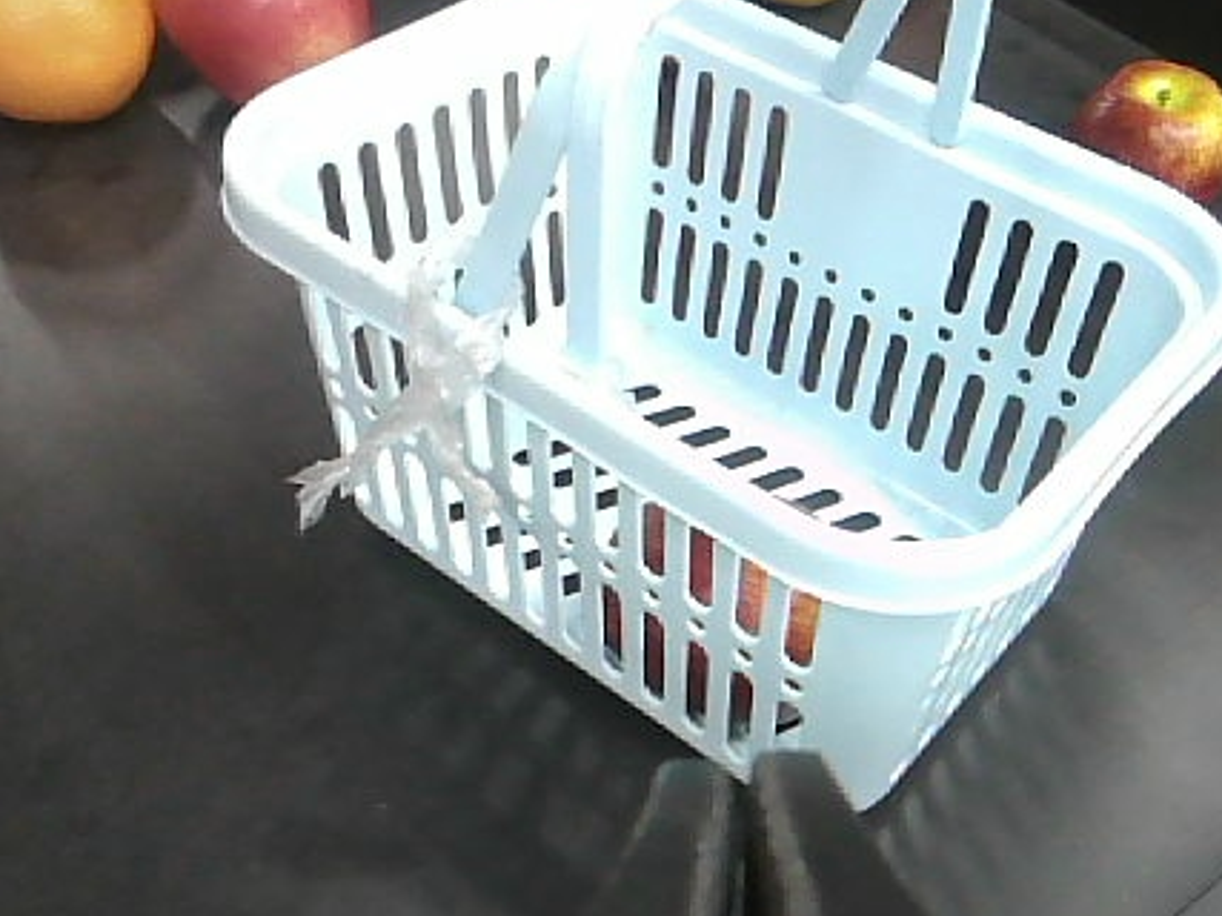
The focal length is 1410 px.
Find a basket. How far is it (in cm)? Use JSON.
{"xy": [822, 342], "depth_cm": 55.4}
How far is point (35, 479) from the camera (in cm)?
51.7
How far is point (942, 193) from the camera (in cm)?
46.4
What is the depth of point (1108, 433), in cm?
36.1
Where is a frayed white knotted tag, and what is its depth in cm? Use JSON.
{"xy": [453, 356], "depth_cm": 35.0}
